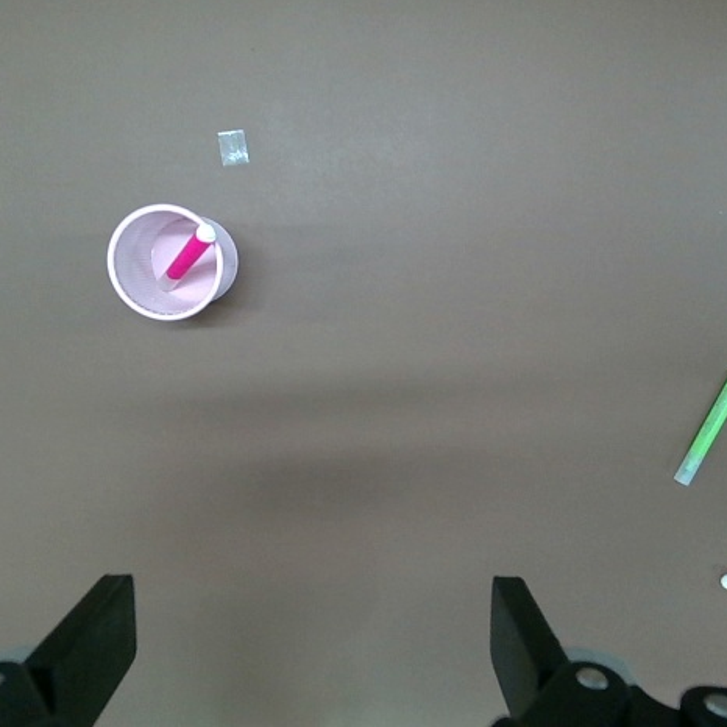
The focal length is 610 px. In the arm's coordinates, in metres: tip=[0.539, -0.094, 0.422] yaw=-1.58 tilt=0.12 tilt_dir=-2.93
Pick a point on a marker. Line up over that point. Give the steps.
Marker: at (187, 258)
Where the gripper would land: (332, 335)
Gap right in the picture: about -0.119 m
Gap up in the picture: about 0.078 m
Picture right, in the arm's axes = (cos(yaw), sin(yaw)) = (cos(-1.58), sin(-1.58)) = (-0.009, -1.000)
Picture up, in the arm's axes = (-sin(yaw), cos(yaw)) = (1.000, -0.009)
Move = gap right * picture right + gap up * picture up = -0.119 * (-0.009, -1.000) + 0.078 * (1.000, -0.009) = (0.079, 0.118) m
Target = tip + move = (0.539, -0.094) + (0.079, 0.118) = (0.618, 0.024) m
Distance to move = sqrt(0.079^2 + 0.118^2) = 0.142 m
Lined up before the move (within 0.02 m)? 0.142 >= 0.02, so no
